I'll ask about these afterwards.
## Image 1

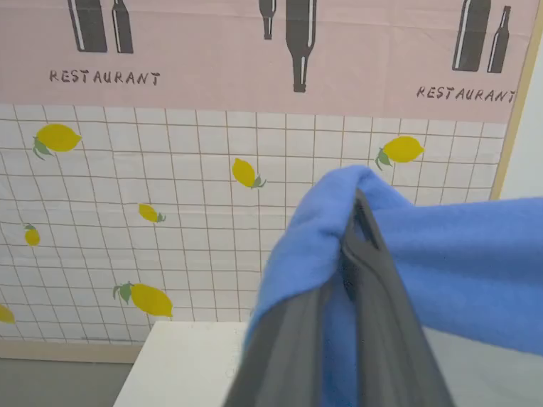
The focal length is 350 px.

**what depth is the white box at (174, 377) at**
~714 mm

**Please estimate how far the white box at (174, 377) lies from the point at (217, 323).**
~143 mm

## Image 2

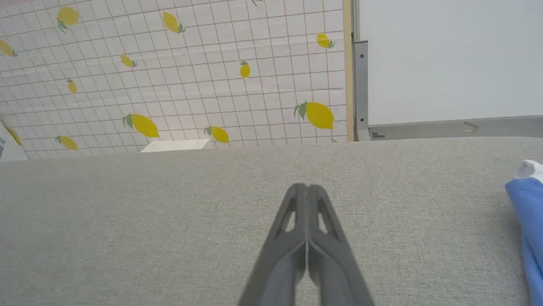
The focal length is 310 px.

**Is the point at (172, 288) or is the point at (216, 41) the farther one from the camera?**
the point at (216, 41)

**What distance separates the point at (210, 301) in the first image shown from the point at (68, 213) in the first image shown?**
~325 mm

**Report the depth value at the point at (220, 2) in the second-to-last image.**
~514 mm

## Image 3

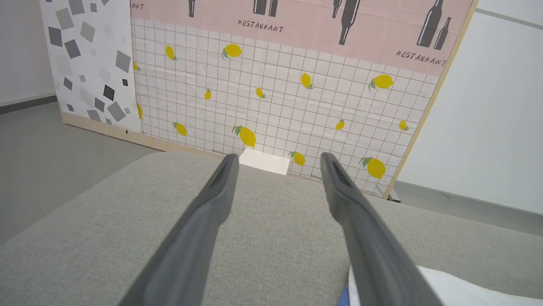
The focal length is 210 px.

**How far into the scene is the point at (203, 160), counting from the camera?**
~485 mm

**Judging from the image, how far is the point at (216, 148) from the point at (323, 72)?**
~618 mm

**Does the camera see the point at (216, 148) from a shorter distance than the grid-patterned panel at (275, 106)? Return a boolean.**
false

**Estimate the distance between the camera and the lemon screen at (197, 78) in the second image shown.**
~957 mm

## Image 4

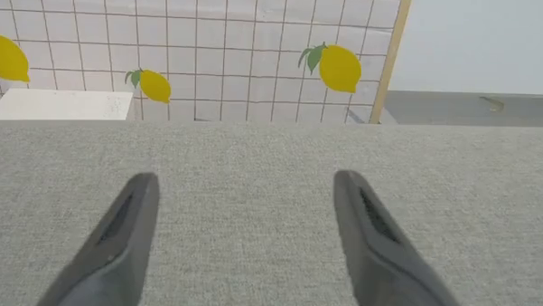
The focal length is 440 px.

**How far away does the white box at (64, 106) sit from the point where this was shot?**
~736 mm

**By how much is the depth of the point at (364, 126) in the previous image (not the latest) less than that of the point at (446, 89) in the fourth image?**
264 mm

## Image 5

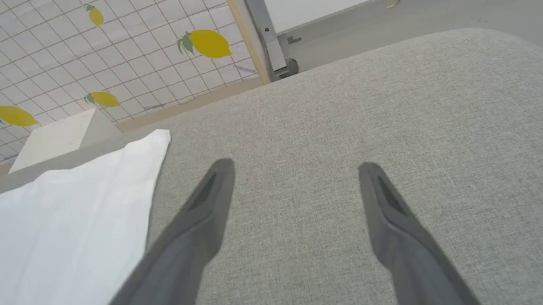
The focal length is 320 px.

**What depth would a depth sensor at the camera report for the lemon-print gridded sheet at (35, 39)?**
~743 mm

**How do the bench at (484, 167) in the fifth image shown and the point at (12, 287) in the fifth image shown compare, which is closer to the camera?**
the bench at (484, 167) in the fifth image shown

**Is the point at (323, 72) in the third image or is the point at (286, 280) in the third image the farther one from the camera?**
the point at (323, 72) in the third image

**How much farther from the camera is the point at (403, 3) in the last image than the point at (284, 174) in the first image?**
349 mm

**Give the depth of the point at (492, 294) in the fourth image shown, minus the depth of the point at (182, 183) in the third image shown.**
-189 mm

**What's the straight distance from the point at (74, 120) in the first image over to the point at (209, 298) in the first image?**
~431 mm

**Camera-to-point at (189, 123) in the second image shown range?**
~1048 mm

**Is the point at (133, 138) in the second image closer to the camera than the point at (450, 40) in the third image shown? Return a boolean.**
false

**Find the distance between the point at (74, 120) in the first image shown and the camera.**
~620 mm

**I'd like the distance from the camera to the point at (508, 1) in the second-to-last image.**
~1022 mm

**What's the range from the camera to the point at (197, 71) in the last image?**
~847 mm

